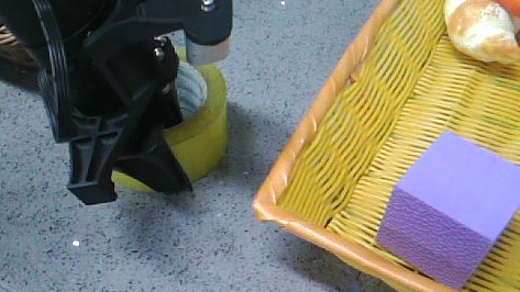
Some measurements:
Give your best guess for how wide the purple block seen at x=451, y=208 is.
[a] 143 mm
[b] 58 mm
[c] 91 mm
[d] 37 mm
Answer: b
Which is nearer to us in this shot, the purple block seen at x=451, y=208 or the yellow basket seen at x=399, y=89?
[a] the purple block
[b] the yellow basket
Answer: a
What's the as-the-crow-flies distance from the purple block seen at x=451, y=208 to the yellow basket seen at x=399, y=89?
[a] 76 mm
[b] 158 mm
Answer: b
